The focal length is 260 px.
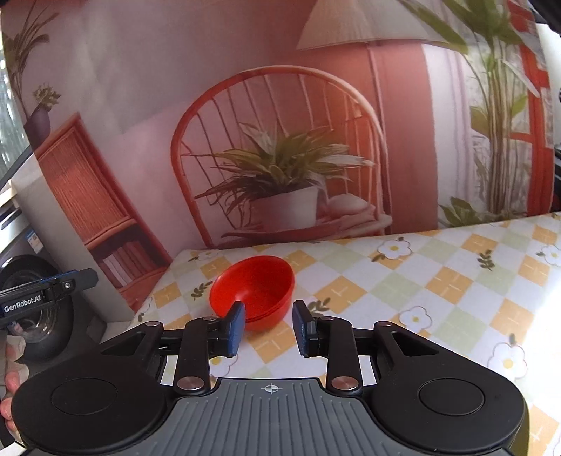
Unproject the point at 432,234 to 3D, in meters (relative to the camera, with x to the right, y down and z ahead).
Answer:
(0.289, -0.017, 0.394)

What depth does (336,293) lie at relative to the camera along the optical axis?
1.196 feet

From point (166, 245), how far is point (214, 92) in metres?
0.392

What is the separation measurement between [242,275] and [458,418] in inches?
14.38

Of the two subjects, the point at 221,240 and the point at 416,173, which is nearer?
the point at 416,173

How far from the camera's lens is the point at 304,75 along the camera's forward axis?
36.6cm

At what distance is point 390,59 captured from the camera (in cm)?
32.8

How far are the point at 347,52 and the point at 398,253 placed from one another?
0.342 m

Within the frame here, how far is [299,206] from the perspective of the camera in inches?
21.27

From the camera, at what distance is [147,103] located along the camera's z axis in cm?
39.6

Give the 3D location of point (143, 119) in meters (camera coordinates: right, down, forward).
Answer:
(-0.233, -0.235, 0.416)

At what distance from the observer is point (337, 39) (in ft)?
1.047

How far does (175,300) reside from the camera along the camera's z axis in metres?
0.463

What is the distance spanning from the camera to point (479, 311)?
0.803ft

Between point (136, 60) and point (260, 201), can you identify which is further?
point (260, 201)

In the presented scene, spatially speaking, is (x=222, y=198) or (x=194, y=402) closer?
(x=194, y=402)

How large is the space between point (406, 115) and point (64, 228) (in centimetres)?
136.6

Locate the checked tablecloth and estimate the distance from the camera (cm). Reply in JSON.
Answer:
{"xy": [438, 281], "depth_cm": 31.0}
